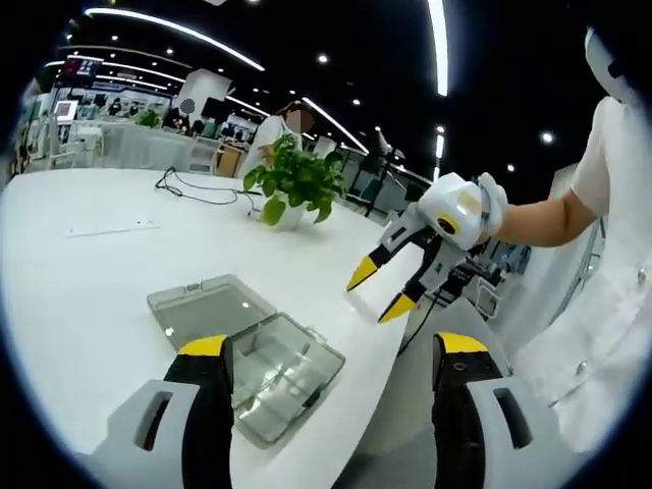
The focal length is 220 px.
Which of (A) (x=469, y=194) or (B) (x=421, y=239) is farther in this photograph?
(B) (x=421, y=239)

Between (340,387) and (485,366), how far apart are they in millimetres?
247

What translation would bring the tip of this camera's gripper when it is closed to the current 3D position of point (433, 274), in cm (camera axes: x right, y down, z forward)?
(11.5, -2.3, 11.1)

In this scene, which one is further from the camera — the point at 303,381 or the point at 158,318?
the point at 303,381

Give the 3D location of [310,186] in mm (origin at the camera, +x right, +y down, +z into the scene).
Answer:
(-66, -179, 661)

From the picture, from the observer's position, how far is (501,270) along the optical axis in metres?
2.09

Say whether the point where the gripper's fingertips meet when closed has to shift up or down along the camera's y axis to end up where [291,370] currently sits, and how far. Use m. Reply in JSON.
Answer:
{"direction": "down", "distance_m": 0.113}

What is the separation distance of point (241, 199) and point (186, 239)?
1.644 ft

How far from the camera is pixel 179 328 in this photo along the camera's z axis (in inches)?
7.69

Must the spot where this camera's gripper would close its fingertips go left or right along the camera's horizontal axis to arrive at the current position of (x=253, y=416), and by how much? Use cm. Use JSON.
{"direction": "left", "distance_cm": 8.7}

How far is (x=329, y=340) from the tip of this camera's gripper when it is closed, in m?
0.25

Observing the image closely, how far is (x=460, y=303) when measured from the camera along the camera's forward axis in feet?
1.23

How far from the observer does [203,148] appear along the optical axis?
237.9 centimetres

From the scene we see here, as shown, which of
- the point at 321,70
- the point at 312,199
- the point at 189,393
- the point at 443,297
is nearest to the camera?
the point at 189,393

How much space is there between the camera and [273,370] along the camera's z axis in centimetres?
23.7

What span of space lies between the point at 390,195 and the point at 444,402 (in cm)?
525.1

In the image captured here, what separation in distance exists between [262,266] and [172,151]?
973 mm

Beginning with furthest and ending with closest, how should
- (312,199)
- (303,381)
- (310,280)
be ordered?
(312,199) > (310,280) > (303,381)

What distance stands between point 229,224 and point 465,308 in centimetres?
64.1

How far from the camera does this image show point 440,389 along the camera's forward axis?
6.7cm

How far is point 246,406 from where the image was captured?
0.561 feet

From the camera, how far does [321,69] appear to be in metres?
3.04

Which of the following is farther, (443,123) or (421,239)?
(443,123)

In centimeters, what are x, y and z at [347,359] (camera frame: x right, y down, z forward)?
(2.7, 18.8, 31.2)

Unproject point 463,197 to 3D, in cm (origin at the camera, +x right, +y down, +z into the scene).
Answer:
(12.2, -4.3, 16.8)

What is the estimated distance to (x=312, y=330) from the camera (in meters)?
0.29

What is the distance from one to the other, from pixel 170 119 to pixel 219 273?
3.80m
